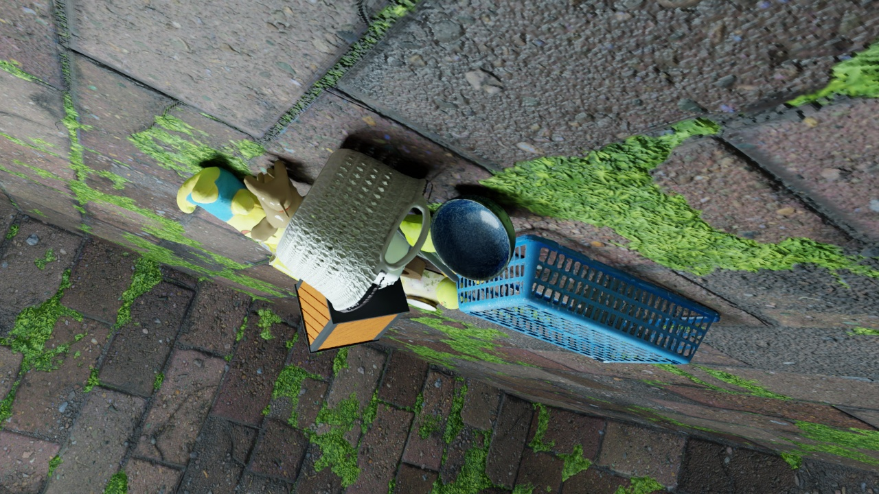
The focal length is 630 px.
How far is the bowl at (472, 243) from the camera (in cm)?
80.6
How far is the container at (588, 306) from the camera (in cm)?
99.1
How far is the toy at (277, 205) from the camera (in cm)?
93.1
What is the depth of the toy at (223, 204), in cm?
106.8
